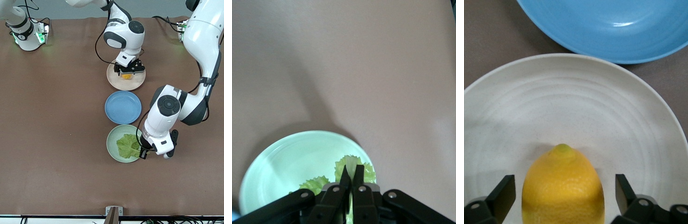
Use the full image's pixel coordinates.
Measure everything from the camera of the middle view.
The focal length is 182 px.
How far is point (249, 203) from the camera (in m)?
0.259
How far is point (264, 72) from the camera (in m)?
0.258
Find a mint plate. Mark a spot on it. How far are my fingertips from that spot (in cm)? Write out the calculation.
Where the fingertips would meet: pixel (353, 182), depth: about 16.4 cm
Mint plate: pixel (285, 163), depth: about 27.5 cm
Forward = object depth - fingertip depth = 27.5 - 16.4 = 11.1 cm
Right of the fingertips: about -11.2 cm
Down from the fingertips: about 1.3 cm
Straight-line distance = sqrt(forward^2 + right^2 + down^2) = sqrt(11.1^2 + (-11.2)^2 + 1.3^2) = 15.8 cm
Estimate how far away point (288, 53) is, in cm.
26.3
